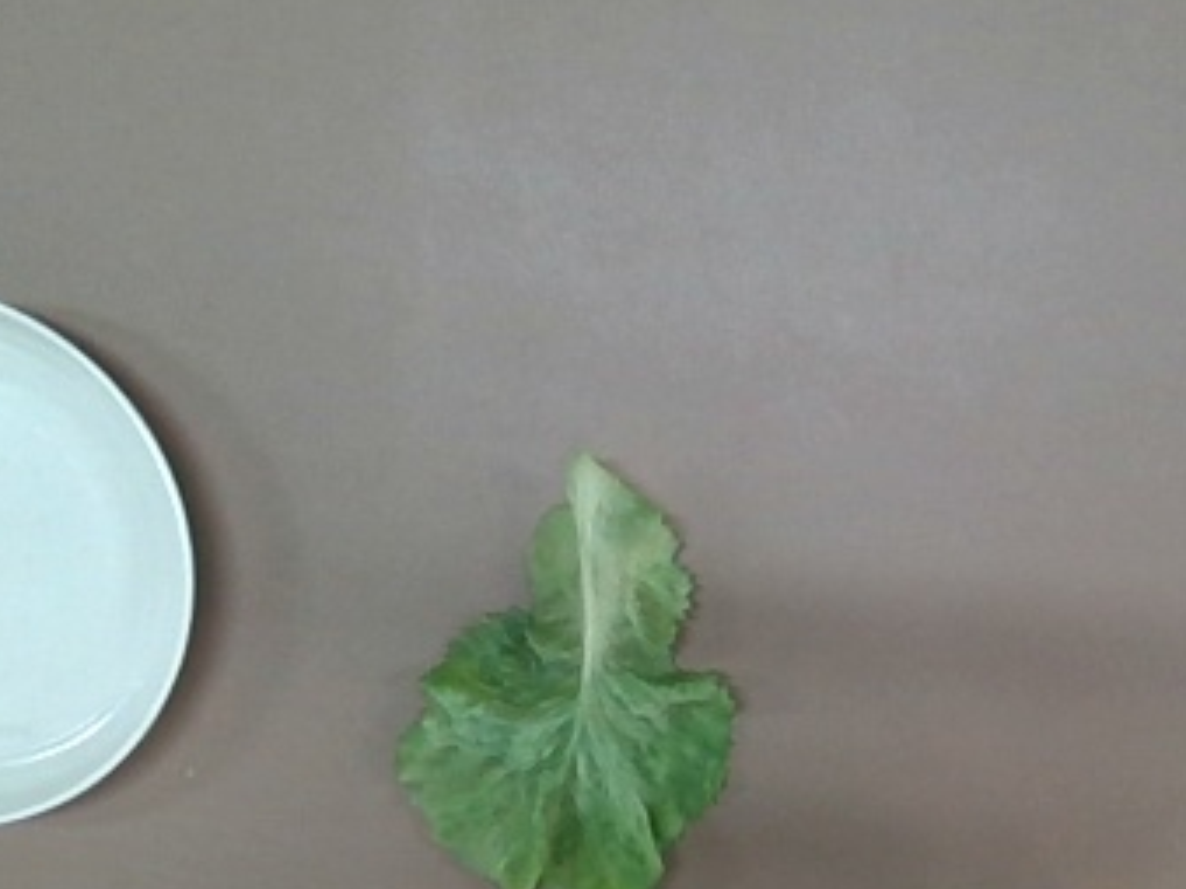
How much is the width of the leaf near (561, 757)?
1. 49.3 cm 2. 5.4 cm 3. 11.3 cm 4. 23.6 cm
3
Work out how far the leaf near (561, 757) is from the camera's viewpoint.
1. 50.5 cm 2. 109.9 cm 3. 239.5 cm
1
